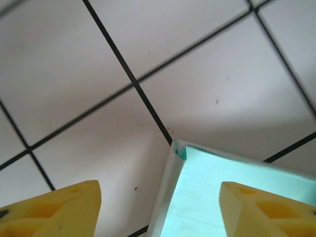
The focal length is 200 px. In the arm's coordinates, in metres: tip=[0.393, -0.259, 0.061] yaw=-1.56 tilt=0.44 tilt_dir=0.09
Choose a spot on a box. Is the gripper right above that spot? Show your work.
Box: pixel (200, 197)
Where the gripper would land: (162, 163)
Gap right in the image: about 0.029 m
Gap up in the image: about -0.026 m
Image right, in the arm's axes = (cos(yaw), sin(yaw)) = (cos(-1.56), sin(-1.56)) = (0.011, -1.000)
Image up, in the arm's axes = (-sin(yaw), cos(yaw)) = (1.000, 0.011)
Move = gap right * image right + gap up * image up = 0.029 * (0.011, -1.000) + (-0.026) * (1.000, 0.011) = (-0.026, -0.029) m
Target = tip + move = (0.393, -0.259) + (-0.026, -0.029) = (0.367, -0.288) m
Length of the move = sqrt((-0.026)^2 + (-0.029)^2) = 0.039 m
Lined up (within 0.02 m)? 0.039 >= 0.02, so no
